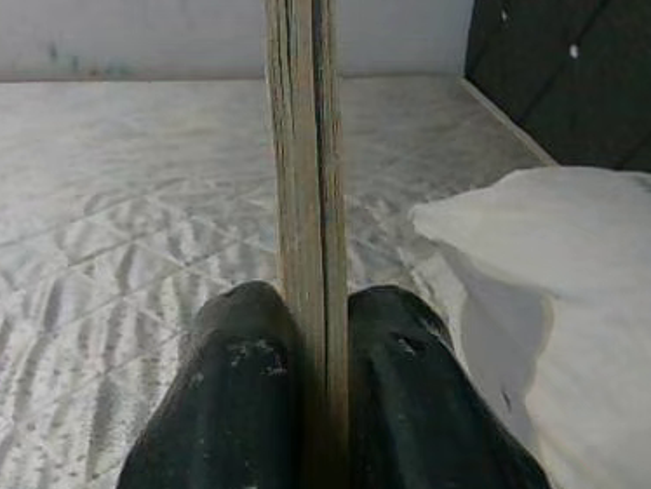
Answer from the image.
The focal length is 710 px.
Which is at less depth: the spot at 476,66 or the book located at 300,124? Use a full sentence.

Of the two, the spot at 476,66 and the book located at 300,124, the one nearest the camera is the book located at 300,124.

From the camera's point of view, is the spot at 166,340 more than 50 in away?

nope

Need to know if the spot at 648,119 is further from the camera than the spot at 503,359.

yep

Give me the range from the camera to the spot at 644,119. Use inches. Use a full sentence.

From the viewpoint of this photo, the spot at 644,119 is 35.3 in away.

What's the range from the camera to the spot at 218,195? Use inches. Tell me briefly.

The depth of the spot at 218,195 is 37.7 in.

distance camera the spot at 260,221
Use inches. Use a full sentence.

In this image, the depth of the spot at 260,221 is roughly 35.5 in.

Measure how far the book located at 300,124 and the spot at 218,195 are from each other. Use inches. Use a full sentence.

Taking depth into account, the book located at 300,124 and the spot at 218,195 are 35.2 in apart.

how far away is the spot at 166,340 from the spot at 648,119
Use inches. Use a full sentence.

The spot at 166,340 lies at a distance from the spot at 648,119 of about 25.0 in.

